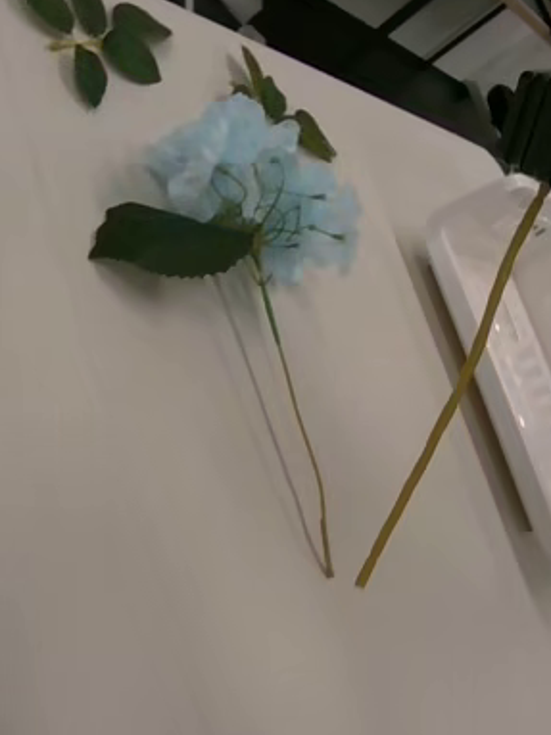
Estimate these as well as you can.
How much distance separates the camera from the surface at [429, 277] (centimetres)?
80.7 cm
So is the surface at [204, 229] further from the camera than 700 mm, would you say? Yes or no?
no
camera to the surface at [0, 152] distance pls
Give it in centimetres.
42.0 cm
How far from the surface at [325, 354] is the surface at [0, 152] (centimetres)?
28.5 cm
